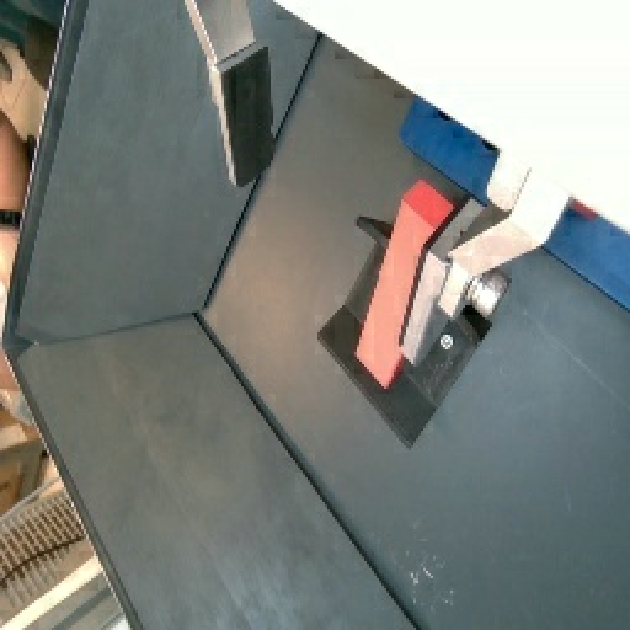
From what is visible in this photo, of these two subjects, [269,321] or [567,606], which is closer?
[567,606]

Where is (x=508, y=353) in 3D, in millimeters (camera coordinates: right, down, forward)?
(175, 25, 334)

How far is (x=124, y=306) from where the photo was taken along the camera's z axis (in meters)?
0.495

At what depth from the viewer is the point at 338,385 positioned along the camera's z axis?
42.0 cm

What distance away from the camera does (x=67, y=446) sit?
17.70 inches

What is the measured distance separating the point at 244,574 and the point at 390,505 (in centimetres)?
16.2

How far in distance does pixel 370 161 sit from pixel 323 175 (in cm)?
5.3

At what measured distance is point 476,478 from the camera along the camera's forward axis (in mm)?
354

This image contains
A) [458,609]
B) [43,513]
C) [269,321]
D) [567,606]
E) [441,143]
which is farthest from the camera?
[43,513]

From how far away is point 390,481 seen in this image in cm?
39.7

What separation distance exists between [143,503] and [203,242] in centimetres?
23.6

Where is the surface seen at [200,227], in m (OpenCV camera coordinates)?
(-0.130, -0.079, 0.463)

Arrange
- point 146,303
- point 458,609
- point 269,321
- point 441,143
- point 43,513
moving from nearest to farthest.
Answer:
point 441,143, point 458,609, point 269,321, point 146,303, point 43,513

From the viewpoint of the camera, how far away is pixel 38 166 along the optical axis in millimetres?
423

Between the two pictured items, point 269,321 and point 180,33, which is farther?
point 269,321

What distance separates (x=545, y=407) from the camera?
0.322 m

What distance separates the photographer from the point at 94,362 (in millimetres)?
490

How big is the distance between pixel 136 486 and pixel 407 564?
0.304 meters

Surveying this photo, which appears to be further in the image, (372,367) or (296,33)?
(296,33)

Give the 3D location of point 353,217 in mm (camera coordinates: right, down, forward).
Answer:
(47, -75, 398)

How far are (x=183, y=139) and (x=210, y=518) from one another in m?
0.315

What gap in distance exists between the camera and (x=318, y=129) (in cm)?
41.0

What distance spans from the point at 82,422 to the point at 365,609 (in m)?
0.362
